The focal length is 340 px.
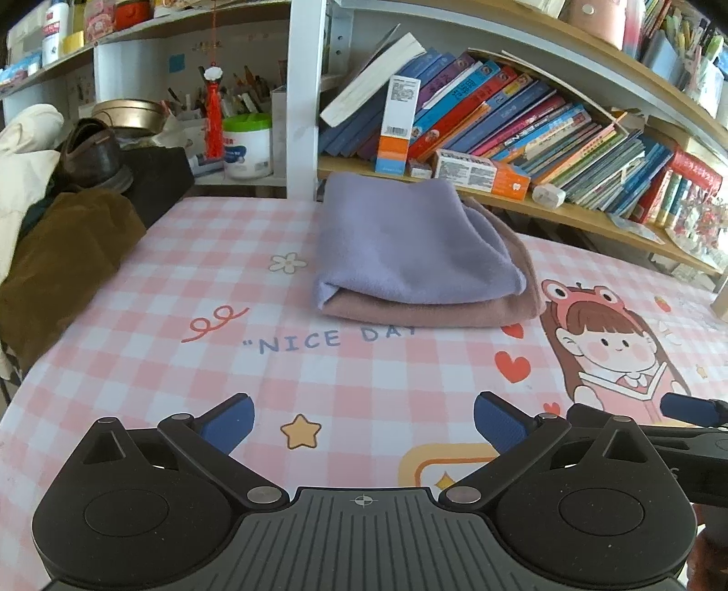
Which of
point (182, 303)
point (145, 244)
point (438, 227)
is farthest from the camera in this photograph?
point (145, 244)

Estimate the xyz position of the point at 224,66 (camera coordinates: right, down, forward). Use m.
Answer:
(-0.307, -0.538, 0.547)

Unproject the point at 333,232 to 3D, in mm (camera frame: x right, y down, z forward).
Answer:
(-28, -69, 288)

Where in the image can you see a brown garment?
(59, 255)

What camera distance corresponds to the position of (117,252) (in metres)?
0.29

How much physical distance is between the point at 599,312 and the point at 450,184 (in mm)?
241

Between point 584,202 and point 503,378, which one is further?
point 584,202

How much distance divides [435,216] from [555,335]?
17.2cm

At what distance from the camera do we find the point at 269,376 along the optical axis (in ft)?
0.77

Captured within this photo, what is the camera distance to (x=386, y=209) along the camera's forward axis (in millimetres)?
335

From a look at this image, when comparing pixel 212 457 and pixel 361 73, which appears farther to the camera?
pixel 361 73

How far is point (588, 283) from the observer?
1.253 ft

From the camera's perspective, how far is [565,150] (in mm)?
451

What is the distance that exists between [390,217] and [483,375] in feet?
0.57

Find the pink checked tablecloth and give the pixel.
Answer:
[150, 328]

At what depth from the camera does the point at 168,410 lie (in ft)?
0.66

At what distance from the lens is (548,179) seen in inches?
18.74

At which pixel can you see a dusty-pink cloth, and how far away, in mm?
[437,312], 279 mm

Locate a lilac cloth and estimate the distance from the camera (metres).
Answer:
(401,241), 0.297 metres

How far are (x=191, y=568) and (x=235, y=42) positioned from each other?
2.708 ft

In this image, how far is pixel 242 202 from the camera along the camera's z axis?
44.2 cm
